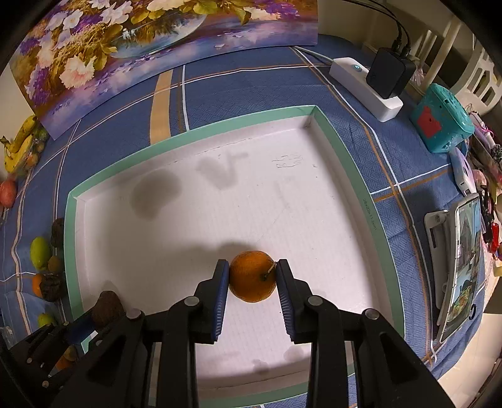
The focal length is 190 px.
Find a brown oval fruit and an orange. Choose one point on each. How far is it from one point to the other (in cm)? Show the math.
Brown oval fruit: pixel (108, 308), depth ≈ 12.0 cm
Orange: pixel (253, 278), depth ≈ 11.6 cm
Offset across the image ≈ 13.2 cm
Depth offset = 12.0 − 11.6 = 0.4 cm
Straight-line distance = √(offset across the image² + depth offset²) = √(13.2² + 0.4²) = 13.2 cm
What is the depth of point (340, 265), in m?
0.142
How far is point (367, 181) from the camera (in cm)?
16.3
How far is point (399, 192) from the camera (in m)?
0.157
